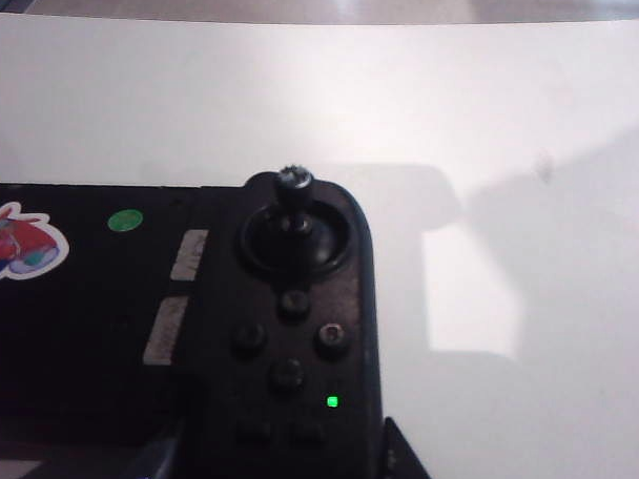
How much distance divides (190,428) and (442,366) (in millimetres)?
83

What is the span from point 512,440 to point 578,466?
18mm

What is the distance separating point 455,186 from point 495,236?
2.8 cm

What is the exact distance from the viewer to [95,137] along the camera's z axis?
213 mm

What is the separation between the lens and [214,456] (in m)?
0.09

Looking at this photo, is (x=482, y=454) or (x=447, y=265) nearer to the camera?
(x=482, y=454)

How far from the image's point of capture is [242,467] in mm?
90

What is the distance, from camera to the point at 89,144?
0.21 m

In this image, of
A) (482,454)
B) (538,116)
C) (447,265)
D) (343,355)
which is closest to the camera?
(343,355)

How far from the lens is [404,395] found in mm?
143

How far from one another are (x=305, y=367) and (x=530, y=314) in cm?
9.4

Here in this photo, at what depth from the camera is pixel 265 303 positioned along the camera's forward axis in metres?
0.11

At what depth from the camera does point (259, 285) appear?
11.6 cm

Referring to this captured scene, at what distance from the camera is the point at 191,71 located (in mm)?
243

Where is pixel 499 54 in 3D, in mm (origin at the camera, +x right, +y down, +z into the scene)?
(95, -98, 253)

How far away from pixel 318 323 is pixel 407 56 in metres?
0.19

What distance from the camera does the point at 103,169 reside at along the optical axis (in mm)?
201

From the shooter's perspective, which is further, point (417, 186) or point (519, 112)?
point (519, 112)

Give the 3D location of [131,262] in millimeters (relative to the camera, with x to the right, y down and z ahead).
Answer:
(-53, 6, 137)

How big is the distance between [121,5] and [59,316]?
25.1 centimetres

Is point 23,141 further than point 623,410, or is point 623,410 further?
point 23,141

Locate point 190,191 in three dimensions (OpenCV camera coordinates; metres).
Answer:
(-0.042, -0.016, 0.157)

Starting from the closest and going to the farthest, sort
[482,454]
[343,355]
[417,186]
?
[343,355] < [482,454] < [417,186]
